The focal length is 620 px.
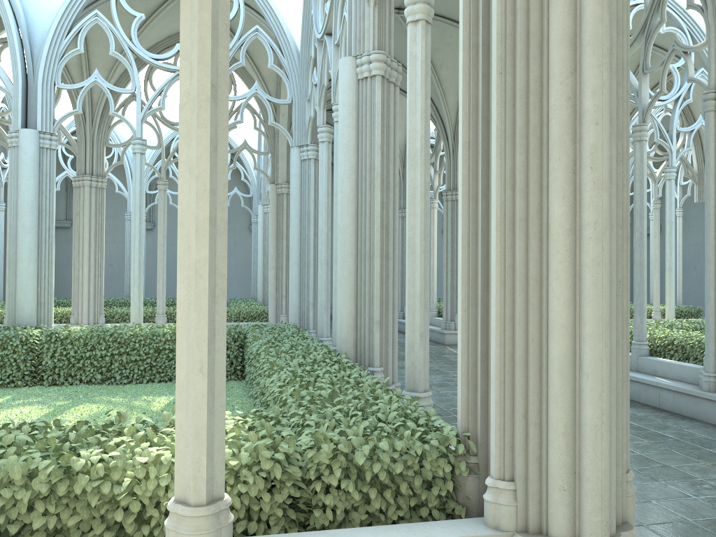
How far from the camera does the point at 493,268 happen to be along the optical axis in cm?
288

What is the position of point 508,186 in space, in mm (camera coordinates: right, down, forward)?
(691, -377, 2844)

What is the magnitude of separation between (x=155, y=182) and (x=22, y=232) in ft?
57.6

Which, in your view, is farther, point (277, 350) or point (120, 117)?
point (120, 117)

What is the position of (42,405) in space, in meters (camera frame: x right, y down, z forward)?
(-3.95, 1.72, 7.77)

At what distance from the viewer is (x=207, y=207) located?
2511 millimetres

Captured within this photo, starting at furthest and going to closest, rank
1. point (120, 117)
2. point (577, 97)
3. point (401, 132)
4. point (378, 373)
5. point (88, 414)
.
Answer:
1. point (401, 132)
2. point (120, 117)
3. point (88, 414)
4. point (378, 373)
5. point (577, 97)

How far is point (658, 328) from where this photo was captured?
10528 mm

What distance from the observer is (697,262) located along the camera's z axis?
24971 millimetres

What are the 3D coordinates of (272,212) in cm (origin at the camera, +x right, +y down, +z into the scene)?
(-215, -141, 1556)

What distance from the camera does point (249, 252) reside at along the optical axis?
27991 millimetres

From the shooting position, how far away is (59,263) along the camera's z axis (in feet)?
86.0

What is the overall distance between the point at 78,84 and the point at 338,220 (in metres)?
6.32

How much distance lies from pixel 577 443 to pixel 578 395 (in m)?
0.21

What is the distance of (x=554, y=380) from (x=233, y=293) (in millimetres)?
25900

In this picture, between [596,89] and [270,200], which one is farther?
[270,200]

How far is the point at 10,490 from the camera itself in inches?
106

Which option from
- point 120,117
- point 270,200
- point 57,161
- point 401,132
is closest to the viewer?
point 120,117

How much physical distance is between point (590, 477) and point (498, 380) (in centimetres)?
55

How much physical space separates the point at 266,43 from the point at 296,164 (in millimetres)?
2206

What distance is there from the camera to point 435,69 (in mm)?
15573

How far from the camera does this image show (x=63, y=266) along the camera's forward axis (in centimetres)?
2627

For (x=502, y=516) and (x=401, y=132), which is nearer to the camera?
(x=502, y=516)
